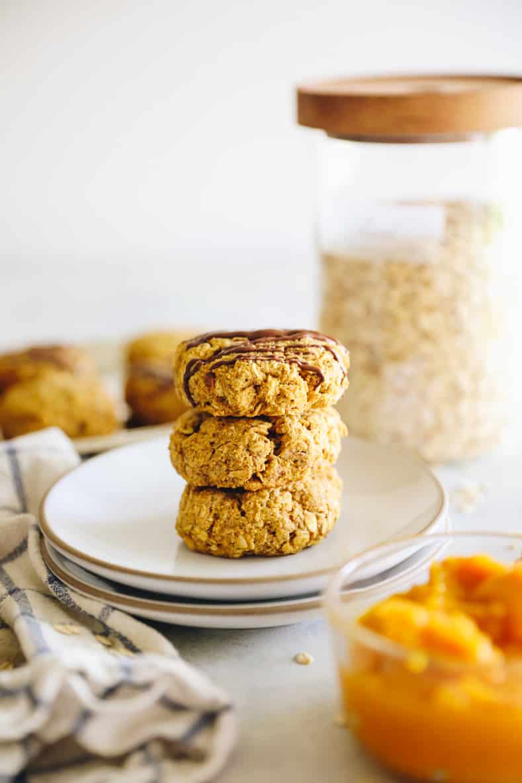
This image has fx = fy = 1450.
distance from camera to the middle cookie near column 253, row 447 (centimetres) ... 56.7
sensor-to-bottom cookie near column 260, row 517 distance (centimetres) ... 57.3
distance the white ceramic plate near column 156, row 560 to the middle cookie near column 253, row 447 (centimetres) ... 6.1
the white ceramic plate near column 156, row 560 z-depth (centimetres) ... 57.9
